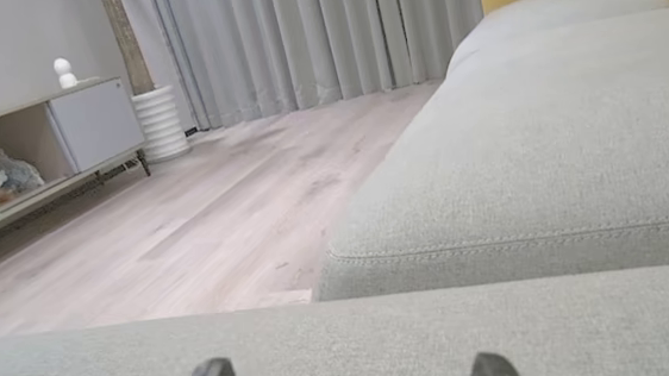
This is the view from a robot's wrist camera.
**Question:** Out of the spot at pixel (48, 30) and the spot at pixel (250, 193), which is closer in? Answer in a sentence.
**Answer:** In the depth comparison of the spot at pixel (48, 30) and the spot at pixel (250, 193), the closer one is the spot at pixel (250, 193).

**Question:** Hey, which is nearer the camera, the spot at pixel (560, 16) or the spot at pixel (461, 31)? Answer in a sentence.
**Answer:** Of the spot at pixel (560, 16) and the spot at pixel (461, 31), nearest the camera position is the spot at pixel (560, 16).

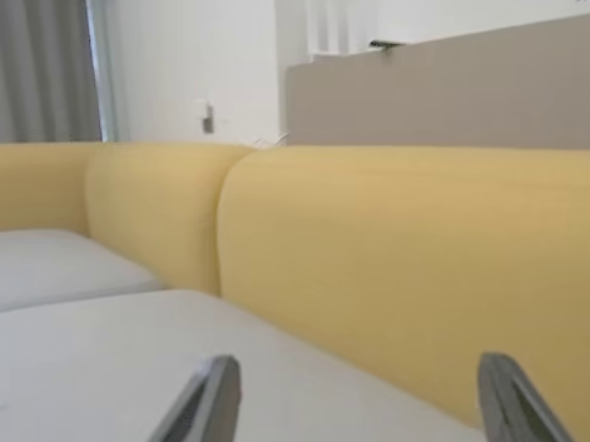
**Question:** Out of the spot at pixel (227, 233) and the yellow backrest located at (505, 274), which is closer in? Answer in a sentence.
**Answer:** In the depth comparison of the spot at pixel (227, 233) and the yellow backrest located at (505, 274), the closer one is the yellow backrest located at (505, 274).

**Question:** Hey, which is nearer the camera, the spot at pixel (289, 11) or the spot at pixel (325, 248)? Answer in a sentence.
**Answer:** Of the spot at pixel (289, 11) and the spot at pixel (325, 248), nearest the camera position is the spot at pixel (325, 248).

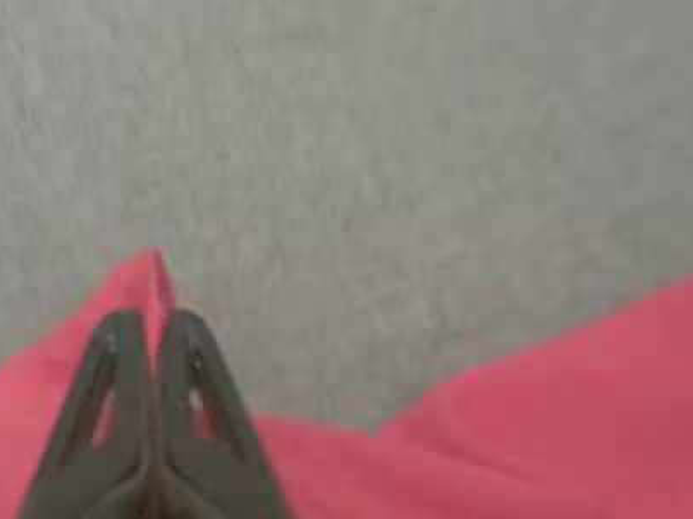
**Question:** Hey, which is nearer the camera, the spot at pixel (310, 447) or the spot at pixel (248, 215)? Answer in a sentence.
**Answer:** Of the spot at pixel (310, 447) and the spot at pixel (248, 215), nearest the camera position is the spot at pixel (310, 447).

